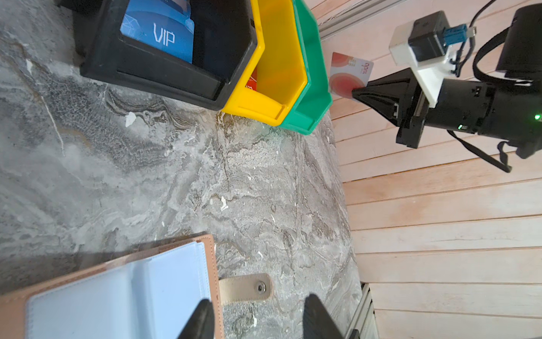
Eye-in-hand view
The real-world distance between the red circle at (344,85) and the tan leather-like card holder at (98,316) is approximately 36.9 cm.
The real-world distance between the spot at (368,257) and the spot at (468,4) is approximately 66.7 cm.
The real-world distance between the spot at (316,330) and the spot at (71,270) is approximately 14.3 cm.
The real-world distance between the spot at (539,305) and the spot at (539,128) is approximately 56.5 cm.
